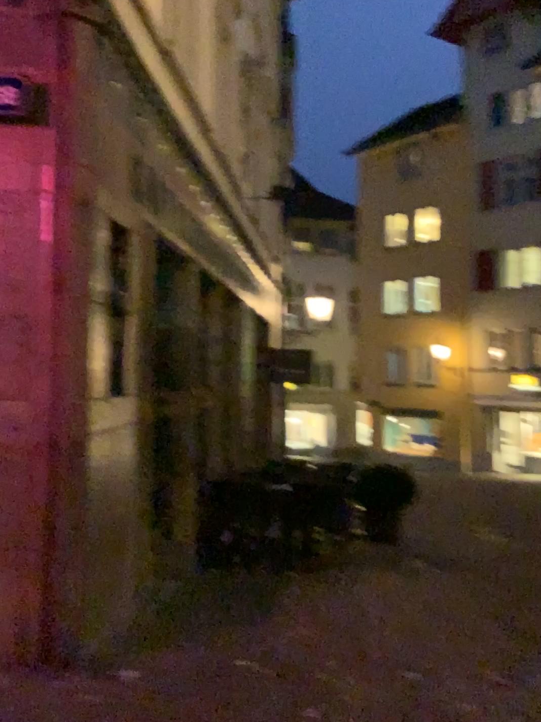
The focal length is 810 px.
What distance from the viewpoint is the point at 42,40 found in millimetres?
3999

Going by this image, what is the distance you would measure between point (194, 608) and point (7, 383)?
67.0 inches

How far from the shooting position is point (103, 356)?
4085 mm

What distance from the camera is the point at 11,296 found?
13.1ft

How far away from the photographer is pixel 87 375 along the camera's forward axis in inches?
159

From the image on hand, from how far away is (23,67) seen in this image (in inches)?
156

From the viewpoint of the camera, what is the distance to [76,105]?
4067 mm

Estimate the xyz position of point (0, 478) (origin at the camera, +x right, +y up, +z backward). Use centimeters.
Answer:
(-132, -57, -396)

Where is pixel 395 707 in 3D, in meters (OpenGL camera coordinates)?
(0.56, -1.53, -3.72)

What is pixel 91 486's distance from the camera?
4.05 m

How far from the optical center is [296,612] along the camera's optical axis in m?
4.71

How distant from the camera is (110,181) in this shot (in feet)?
13.7

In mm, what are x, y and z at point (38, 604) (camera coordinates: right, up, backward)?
(-1126, -1175, -3978)
